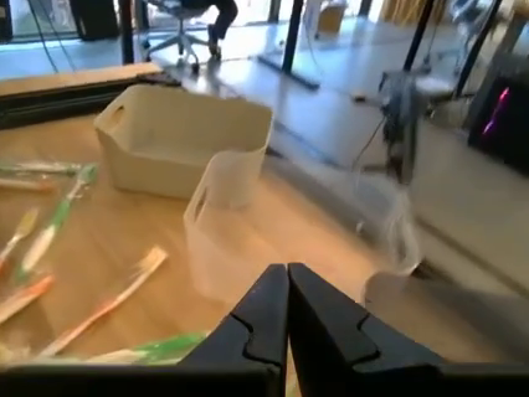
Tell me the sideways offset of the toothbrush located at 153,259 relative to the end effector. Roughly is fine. Roughly 109 millimeters left for the toothbrush located at 153,259.
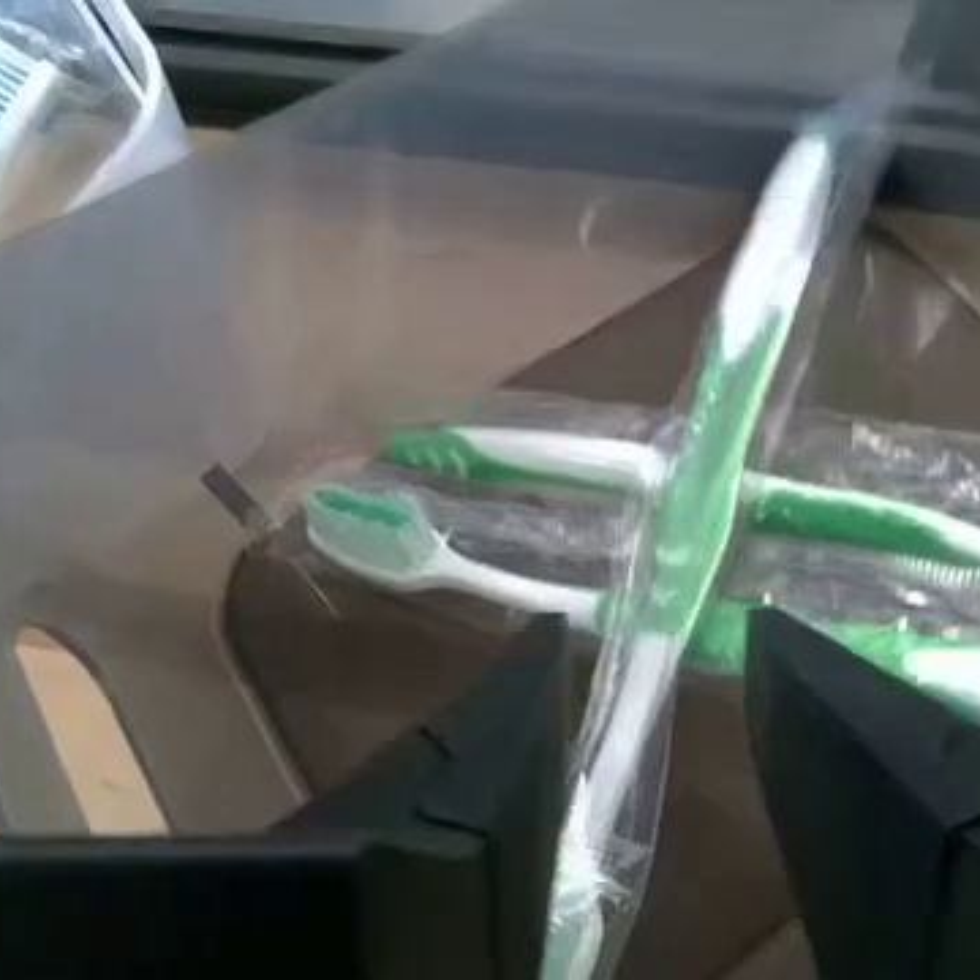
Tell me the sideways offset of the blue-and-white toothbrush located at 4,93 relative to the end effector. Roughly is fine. Roughly 141 millimeters left for the blue-and-white toothbrush located at 4,93.
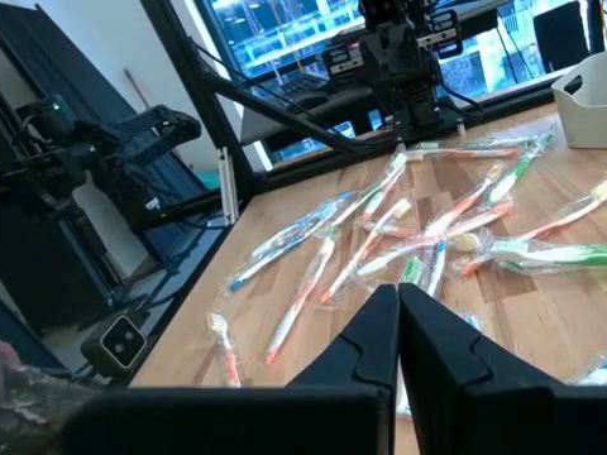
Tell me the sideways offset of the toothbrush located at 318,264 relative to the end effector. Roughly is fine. Roughly 65 millimeters left for the toothbrush located at 318,264.
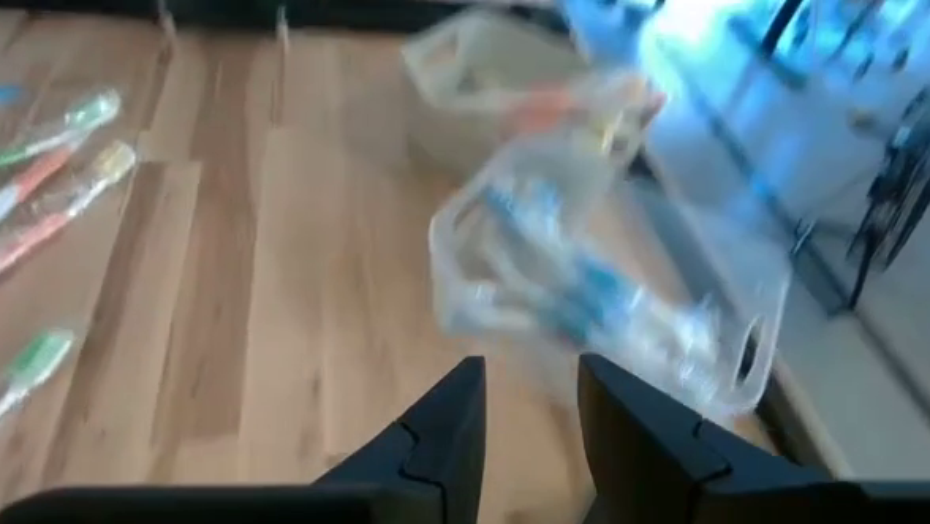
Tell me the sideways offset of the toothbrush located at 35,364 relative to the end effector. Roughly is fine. Roughly 253 millimeters left for the toothbrush located at 35,364.
